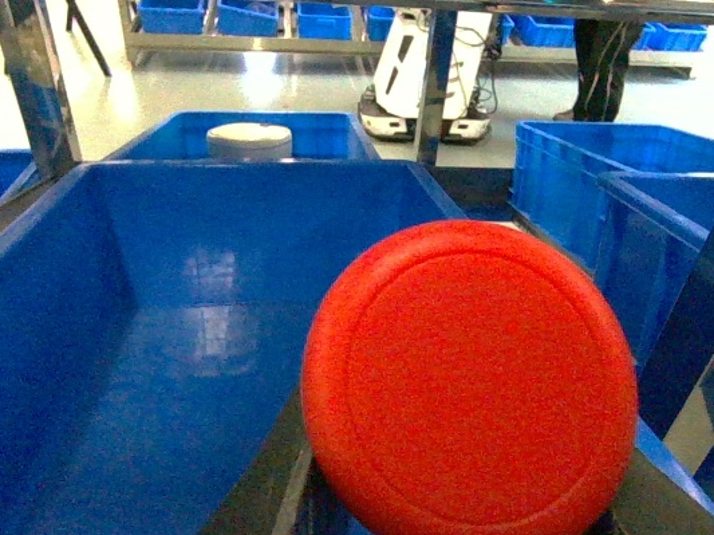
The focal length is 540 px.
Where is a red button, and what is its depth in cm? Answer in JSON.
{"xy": [469, 382], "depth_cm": 6.2}
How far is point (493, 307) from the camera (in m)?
0.062
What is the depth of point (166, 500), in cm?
38.7
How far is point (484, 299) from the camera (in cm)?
6.2
